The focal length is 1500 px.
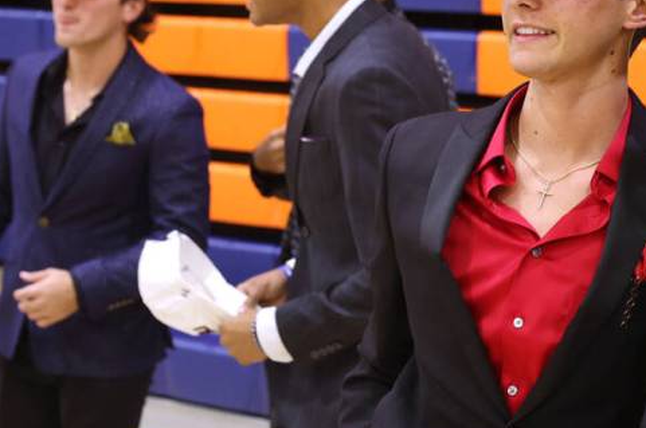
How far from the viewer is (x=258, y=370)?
187 inches

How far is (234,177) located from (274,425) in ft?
7.58

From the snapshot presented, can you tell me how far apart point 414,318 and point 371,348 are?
16 centimetres

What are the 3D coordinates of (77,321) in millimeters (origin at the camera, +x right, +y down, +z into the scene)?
(-472, 207, 2927)

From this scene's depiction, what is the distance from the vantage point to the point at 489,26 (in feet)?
15.2

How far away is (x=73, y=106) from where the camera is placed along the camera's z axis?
10.1ft

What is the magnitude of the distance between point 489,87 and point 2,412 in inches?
78.1

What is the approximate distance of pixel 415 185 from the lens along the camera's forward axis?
1832mm

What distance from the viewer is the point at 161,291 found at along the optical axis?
8.37 ft

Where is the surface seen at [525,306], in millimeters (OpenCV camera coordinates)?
(232, 106, 1703)

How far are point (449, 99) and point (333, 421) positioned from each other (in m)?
0.66

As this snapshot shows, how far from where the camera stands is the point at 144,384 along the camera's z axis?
120 inches

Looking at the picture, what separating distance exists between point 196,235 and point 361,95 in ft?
2.18

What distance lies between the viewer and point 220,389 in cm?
486

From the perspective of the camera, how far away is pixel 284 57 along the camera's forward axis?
4896 millimetres

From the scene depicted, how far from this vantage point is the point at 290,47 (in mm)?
4863

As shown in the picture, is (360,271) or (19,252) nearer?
(360,271)

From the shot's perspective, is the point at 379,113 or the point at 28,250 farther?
the point at 28,250

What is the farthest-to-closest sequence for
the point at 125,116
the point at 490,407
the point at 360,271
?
1. the point at 125,116
2. the point at 360,271
3. the point at 490,407

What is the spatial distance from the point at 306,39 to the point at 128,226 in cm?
187

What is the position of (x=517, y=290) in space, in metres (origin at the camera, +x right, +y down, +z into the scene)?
(0.22, 0.09, 1.71)

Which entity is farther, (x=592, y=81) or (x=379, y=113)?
(x=379, y=113)

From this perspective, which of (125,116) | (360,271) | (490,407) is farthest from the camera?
(125,116)
